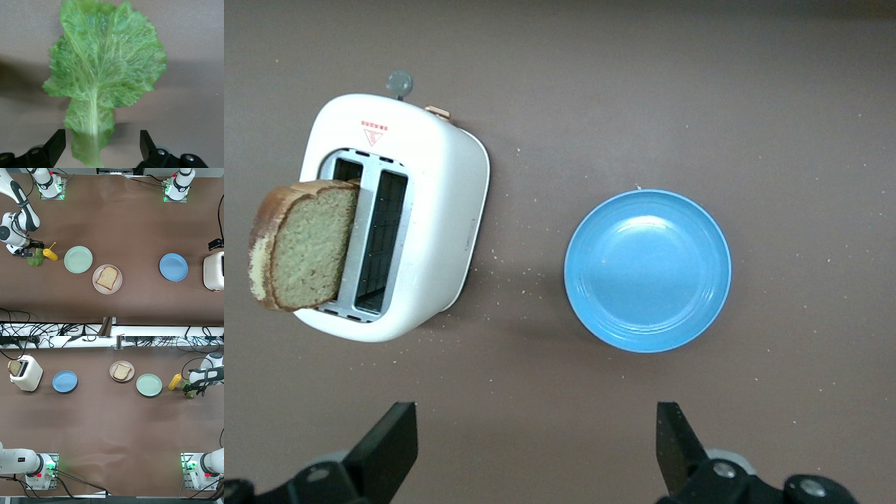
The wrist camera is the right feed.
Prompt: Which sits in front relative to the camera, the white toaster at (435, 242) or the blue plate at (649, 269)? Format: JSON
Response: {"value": "white toaster"}

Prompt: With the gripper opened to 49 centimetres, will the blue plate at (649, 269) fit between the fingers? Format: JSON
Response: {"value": true}

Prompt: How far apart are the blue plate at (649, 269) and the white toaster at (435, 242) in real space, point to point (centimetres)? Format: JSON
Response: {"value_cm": 26.0}

